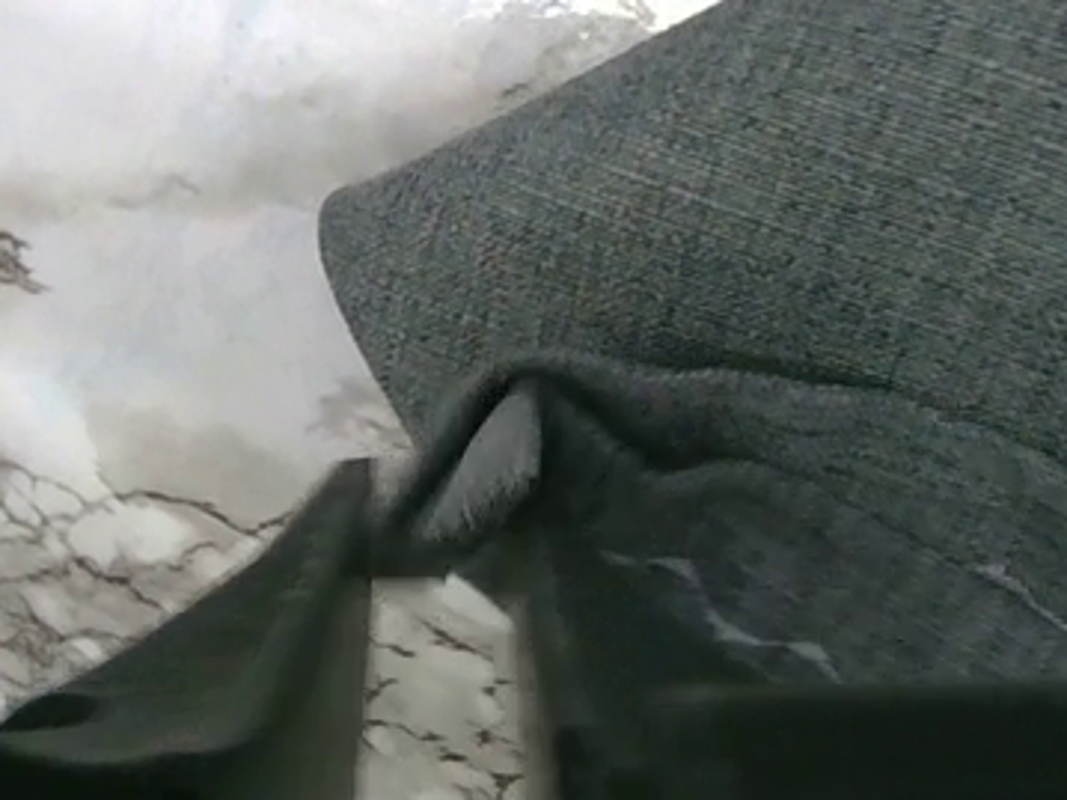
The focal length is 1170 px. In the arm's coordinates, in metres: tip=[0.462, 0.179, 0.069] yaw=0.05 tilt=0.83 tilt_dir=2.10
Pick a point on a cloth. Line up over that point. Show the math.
Cloth: pixel (961, 304)
Where the gripper would land: (442, 487)
Gap right in the picture ≈ 0.059 m
Gap up in the picture ≈ 0.024 m
Picture right, in the arm's axes = (cos(yaw), sin(yaw)) = (cos(0.05), sin(0.05)) = (0.999, 0.050)
Picture up, in the arm's axes = (-sin(yaw), cos(yaw)) = (-0.050, 0.999)
Move = gap right · picture right + gap up · picture up = 0.059 · (0.999, 0.050) + 0.024 · (-0.050, 0.999) = (0.058, 0.027) m
Goal = tip + move = (0.462, 0.179) + (0.058, 0.027) = (0.520, 0.206) m
Distance to move = √(0.058² + 0.027²) = 0.064 m
Lined up before moving (within 0.02 m)? 0.064 ≥ 0.02, so no
